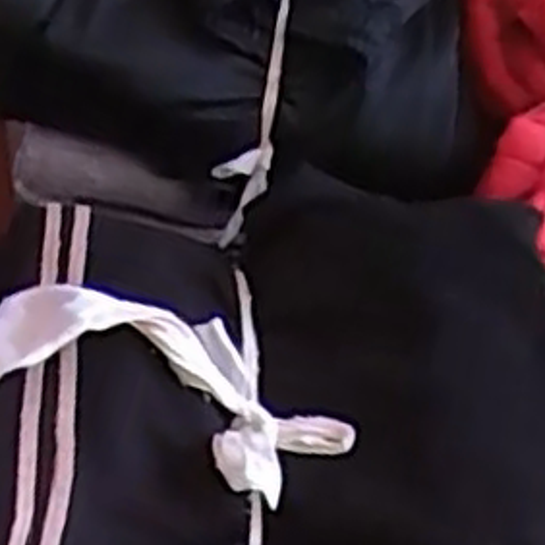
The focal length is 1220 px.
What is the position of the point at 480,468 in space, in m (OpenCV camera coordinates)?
(0.076, 0.072, 0.454)

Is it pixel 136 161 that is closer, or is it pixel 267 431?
pixel 267 431

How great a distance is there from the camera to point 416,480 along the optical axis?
0.457 metres

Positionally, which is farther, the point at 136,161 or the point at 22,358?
the point at 136,161

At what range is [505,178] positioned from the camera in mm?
619

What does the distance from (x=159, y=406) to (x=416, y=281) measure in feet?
0.381

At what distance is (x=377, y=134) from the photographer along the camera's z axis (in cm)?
66.1

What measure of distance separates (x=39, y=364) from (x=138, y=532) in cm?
6.8

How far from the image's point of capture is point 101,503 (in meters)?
0.422

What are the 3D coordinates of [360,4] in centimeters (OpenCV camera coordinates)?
(4.9, -14.8, 67.3)

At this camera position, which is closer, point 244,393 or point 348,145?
point 244,393

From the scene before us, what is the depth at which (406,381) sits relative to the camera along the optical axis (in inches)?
18.60

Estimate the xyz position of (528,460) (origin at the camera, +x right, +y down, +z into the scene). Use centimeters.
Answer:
(9.3, 6.9, 45.4)

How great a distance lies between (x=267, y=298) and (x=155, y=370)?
2.76 inches

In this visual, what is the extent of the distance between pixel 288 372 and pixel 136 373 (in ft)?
0.217

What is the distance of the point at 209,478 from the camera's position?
444 millimetres

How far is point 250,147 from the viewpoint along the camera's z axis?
66.0 cm

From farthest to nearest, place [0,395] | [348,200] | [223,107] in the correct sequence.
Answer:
[223,107] > [348,200] > [0,395]

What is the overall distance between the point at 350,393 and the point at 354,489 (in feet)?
0.123

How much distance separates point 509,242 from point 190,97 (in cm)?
22.7

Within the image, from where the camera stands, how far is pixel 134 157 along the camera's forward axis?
2.236 feet

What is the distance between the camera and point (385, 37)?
648 millimetres

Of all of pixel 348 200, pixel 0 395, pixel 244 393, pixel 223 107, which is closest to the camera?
pixel 0 395
